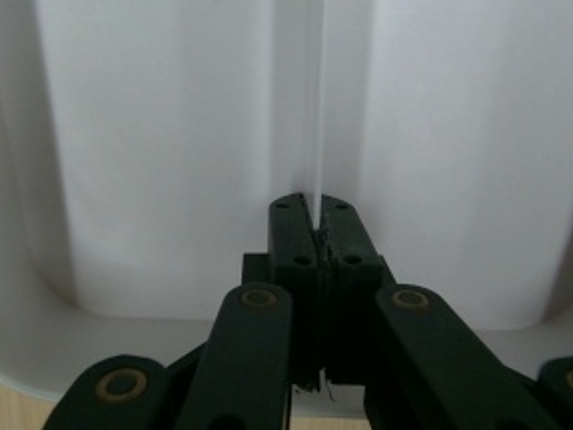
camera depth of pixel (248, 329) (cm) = 6.6
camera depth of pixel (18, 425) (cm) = 27.5
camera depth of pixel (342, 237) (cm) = 8.9
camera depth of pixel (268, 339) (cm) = 6.4
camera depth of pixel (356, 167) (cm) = 16.1
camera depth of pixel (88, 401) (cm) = 5.3
